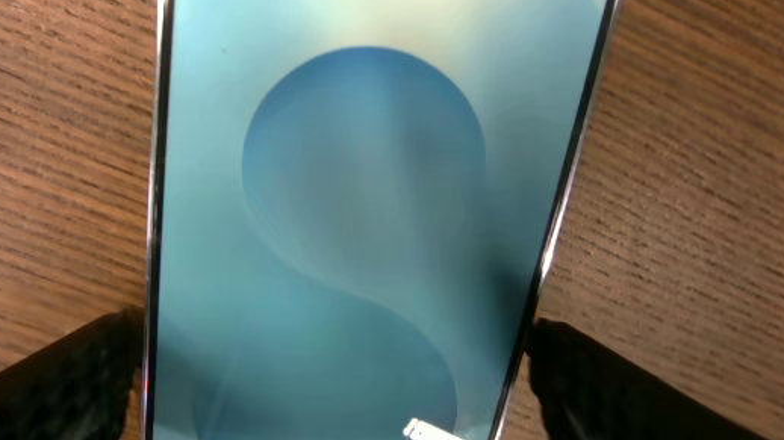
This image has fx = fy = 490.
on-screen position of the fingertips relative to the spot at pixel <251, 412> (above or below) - above
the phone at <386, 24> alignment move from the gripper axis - 0.008 m to the right and 0.059 m up
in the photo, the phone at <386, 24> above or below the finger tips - above
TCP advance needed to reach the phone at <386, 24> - 0.009 m
